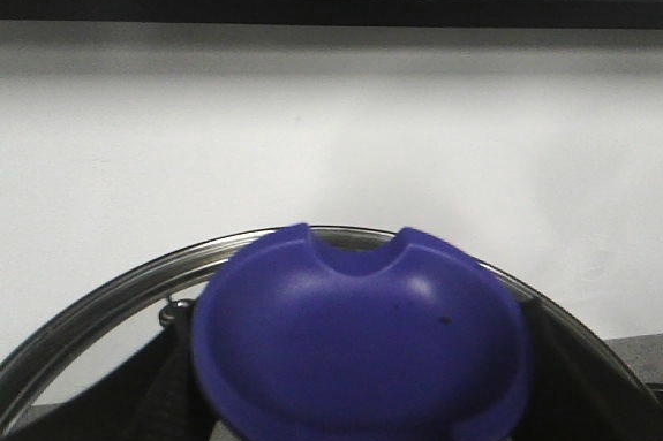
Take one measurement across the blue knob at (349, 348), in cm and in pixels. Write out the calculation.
True size ≈ 6.0 cm
Edges: (194, 348), (529, 348)
Apparent size = 529 − 194 = 335 px
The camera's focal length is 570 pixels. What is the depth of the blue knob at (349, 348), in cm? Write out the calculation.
Distance = focal length × true size / apparent size = 570 × 6.0 / 335 = 10.2 cm
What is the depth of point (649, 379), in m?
0.506
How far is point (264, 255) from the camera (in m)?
0.115
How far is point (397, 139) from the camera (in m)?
0.413
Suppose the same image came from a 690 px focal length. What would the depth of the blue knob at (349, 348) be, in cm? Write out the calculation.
Distance = focal length × true size / apparent size = 690 × 6.0 / 335 = 12.4 cm
